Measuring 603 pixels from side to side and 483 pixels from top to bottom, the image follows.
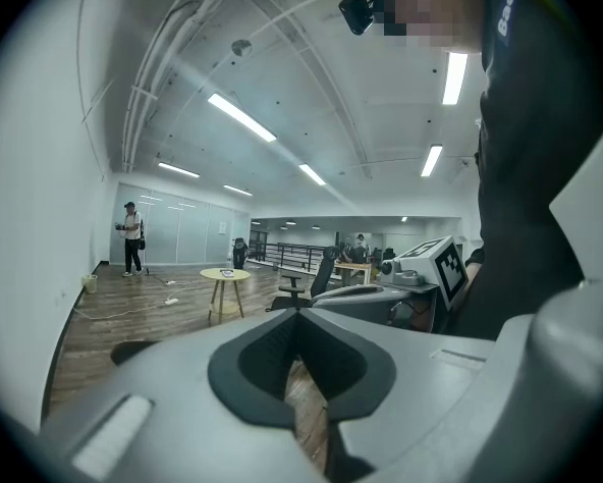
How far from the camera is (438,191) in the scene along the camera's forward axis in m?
3.85

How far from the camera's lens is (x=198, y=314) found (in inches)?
73.52

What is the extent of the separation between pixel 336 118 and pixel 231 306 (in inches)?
142.61

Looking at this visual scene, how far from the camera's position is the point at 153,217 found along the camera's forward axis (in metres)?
3.46

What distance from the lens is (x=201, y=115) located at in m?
2.34

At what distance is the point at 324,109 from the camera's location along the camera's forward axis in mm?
2255

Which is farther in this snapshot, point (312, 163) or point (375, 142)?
point (312, 163)

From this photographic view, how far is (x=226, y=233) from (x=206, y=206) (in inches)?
51.82

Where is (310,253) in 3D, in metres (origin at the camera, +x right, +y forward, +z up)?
(0.295, 5.255, -0.402)

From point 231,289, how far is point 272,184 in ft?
13.80

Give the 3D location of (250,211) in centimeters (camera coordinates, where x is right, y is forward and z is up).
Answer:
(-210.5, 605.3, 122.7)

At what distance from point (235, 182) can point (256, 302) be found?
15.192 feet

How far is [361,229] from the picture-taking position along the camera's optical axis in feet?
16.91

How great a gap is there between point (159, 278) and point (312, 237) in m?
4.69

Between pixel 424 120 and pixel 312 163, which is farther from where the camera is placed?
pixel 312 163

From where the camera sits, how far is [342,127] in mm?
2426

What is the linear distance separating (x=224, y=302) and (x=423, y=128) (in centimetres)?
447.6

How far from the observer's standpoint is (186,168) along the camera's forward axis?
3772mm

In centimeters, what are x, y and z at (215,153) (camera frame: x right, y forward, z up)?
(-253.1, 378.9, 258.9)

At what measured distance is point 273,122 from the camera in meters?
2.70

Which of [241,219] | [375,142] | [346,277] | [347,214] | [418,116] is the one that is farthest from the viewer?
[241,219]

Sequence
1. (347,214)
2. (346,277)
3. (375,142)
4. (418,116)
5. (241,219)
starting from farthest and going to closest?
(241,219), (347,214), (346,277), (375,142), (418,116)

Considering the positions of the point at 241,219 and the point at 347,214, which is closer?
the point at 347,214
